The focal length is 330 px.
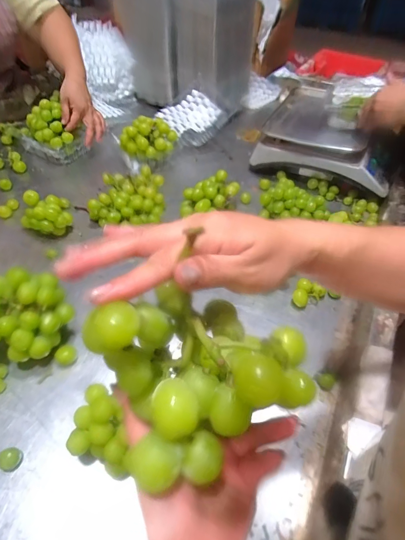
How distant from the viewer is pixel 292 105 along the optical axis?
901 mm

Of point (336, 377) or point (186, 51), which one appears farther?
point (186, 51)

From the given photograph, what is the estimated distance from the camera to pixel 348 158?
74.9 centimetres

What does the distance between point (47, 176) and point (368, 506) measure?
90.9cm

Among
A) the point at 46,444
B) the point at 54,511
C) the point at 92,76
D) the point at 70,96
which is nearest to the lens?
the point at 54,511

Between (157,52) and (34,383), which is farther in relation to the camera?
(157,52)

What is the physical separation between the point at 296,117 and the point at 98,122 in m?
0.511

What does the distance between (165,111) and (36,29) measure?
0.368m

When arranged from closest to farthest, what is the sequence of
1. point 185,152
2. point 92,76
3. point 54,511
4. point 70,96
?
point 54,511, point 70,96, point 185,152, point 92,76

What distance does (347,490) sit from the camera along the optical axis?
279 millimetres

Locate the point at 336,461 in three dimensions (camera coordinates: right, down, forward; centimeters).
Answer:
(15.2, 21.8, 37.4)

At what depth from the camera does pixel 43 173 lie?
84.6 centimetres

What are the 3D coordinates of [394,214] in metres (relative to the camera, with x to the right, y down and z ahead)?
(0.377, -0.110, 0.648)

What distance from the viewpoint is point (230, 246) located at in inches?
7.56

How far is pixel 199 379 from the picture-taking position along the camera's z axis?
0.187 metres

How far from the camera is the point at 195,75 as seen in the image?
2.700 ft

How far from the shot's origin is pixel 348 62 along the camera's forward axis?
1.363 metres

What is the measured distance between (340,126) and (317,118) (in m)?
0.077

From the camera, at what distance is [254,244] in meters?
0.196

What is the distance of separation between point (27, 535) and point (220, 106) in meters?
0.831

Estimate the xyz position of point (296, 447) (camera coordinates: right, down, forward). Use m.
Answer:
(0.122, 0.231, 0.429)

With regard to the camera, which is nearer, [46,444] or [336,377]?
[46,444]

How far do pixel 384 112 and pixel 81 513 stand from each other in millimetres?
828
